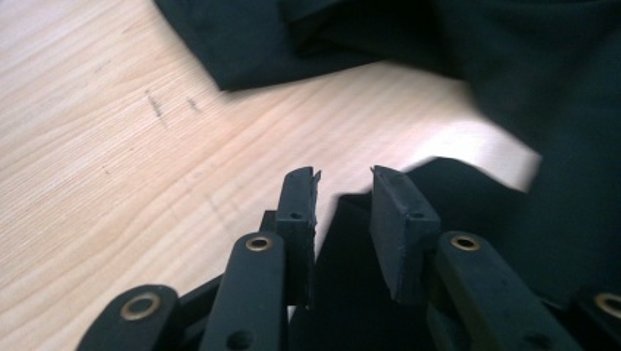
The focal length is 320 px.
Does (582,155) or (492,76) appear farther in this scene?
(492,76)

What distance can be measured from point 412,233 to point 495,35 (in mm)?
137

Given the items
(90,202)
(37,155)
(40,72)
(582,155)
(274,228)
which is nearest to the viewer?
(274,228)

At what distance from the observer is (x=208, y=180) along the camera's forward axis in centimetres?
16.6

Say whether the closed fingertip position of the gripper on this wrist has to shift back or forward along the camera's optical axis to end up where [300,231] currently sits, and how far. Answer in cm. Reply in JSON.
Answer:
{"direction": "back", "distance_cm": 3.8}

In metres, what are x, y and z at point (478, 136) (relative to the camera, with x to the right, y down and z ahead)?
(0.079, -0.018, 0.148)

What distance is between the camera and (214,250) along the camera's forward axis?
0.15 meters

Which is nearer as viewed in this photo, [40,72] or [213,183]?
[213,183]

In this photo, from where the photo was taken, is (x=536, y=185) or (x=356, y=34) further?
(x=356, y=34)

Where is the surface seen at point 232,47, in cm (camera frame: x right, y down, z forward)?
(-5.2, -8.6, 21.2)

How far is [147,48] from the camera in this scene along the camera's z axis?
23.5 centimetres

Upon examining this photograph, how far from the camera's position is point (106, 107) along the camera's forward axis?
0.21 m

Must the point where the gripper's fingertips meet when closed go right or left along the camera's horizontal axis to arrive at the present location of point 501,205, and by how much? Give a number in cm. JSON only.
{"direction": "right", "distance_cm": 6.1}

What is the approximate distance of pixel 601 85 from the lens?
0.14 meters

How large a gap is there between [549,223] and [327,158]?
0.303 ft

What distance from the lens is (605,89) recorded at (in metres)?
0.13

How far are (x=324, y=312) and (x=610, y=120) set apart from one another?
0.410ft

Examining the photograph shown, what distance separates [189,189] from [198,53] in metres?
0.10

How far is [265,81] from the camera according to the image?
191 millimetres

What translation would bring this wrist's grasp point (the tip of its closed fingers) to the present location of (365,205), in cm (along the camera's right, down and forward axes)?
(1.3, 0.6, 2.0)

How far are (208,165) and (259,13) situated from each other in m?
0.12

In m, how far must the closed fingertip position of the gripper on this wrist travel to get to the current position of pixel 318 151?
0.05

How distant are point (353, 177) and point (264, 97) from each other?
0.08 metres

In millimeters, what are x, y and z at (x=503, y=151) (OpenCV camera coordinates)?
(88, -11, 142)

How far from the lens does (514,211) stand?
11.3cm

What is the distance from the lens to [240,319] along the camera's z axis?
0.05m

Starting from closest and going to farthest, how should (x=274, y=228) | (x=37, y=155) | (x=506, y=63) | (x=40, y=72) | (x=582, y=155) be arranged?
(x=274, y=228) < (x=582, y=155) < (x=506, y=63) < (x=37, y=155) < (x=40, y=72)
